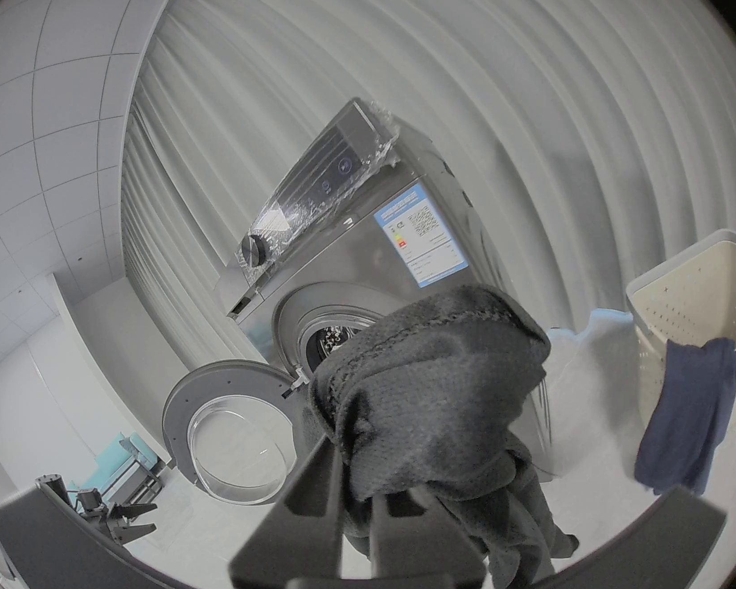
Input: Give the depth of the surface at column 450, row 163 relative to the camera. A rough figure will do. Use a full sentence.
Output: The camera's distance to the surface at column 450, row 163 comes out to 0.67 meters.
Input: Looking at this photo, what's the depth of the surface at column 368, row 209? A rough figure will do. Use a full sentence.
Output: In this image, the depth of the surface at column 368, row 209 is roughly 0.27 meters.
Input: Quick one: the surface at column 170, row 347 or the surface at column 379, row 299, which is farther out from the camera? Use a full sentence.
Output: When the surface at column 379, row 299 and the surface at column 170, row 347 are compared by camera distance, the farther is the surface at column 170, row 347.
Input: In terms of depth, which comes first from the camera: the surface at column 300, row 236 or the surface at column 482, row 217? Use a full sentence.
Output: Between the surface at column 300, row 236 and the surface at column 482, row 217, the one that comes first in depth is the surface at column 300, row 236.
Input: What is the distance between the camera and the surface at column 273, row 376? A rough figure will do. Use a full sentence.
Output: The depth of the surface at column 273, row 376 is 0.52 meters.
